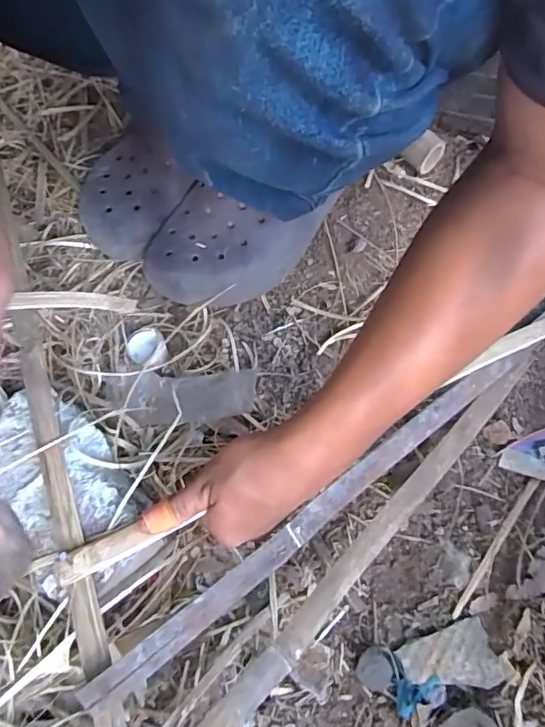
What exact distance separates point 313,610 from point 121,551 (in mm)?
132

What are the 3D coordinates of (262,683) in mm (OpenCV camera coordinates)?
(-6, 198, 320)

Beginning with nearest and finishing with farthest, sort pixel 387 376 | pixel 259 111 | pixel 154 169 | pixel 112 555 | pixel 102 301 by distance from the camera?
pixel 259 111, pixel 387 376, pixel 112 555, pixel 102 301, pixel 154 169

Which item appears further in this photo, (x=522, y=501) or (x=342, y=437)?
(x=522, y=501)

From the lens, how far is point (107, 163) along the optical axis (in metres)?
0.526

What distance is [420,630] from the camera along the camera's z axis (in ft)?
1.239

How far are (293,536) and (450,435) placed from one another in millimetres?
155

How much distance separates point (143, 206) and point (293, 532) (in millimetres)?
332

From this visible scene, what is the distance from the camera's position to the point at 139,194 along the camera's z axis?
1.650 ft

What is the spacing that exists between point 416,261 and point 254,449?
0.150m

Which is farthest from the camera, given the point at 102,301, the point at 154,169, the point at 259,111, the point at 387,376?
the point at 154,169

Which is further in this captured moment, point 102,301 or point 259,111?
point 102,301

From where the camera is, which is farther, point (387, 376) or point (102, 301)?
point (102, 301)

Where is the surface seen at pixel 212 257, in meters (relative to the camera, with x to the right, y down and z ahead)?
(-0.055, -0.098, 0.480)

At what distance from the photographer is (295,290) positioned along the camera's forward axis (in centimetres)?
51.5

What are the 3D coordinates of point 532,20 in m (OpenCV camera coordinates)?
(0.088, -0.116, 0.171)

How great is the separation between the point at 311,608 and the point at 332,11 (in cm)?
32.7

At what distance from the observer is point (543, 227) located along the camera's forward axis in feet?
0.749

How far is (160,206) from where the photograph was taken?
1.642ft

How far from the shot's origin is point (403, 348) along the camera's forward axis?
0.272 metres

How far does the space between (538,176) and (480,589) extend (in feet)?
0.985

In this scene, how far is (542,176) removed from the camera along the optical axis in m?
0.225

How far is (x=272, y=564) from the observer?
0.347 meters
